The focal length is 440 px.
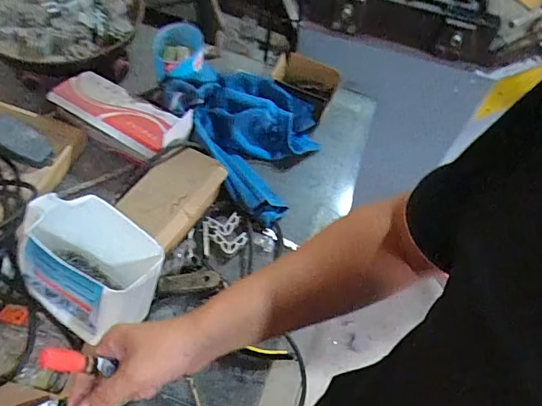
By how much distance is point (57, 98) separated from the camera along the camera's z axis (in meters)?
0.783

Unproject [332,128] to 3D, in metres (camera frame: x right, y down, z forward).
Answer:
(0.134, -0.164, 0.964)

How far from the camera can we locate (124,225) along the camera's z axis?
24.84 inches

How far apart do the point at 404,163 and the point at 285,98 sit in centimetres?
40.5

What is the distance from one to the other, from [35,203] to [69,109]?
0.243m

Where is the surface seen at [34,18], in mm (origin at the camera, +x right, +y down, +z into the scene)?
(-480, -375, 867)

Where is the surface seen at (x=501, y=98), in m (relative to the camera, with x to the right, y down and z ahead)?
(0.549, -0.249, 1.073)

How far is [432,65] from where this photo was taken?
939 mm

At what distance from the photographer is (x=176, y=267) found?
73.0cm

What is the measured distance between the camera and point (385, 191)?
3.783ft

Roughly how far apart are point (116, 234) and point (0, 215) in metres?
0.242

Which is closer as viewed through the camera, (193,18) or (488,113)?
(488,113)

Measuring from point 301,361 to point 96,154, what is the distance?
0.536 metres

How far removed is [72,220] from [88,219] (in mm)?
28

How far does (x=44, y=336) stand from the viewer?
0.628 metres

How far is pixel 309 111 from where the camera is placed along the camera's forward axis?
0.920 m

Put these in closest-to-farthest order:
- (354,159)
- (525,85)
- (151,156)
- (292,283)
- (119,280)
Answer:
(292,283) < (119,280) < (151,156) < (354,159) < (525,85)

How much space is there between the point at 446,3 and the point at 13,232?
0.951 metres

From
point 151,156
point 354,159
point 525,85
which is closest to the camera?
point 151,156

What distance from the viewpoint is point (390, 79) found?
0.956m

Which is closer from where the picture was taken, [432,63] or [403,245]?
[403,245]

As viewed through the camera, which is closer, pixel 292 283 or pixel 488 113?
pixel 292 283

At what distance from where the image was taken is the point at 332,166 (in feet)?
3.067
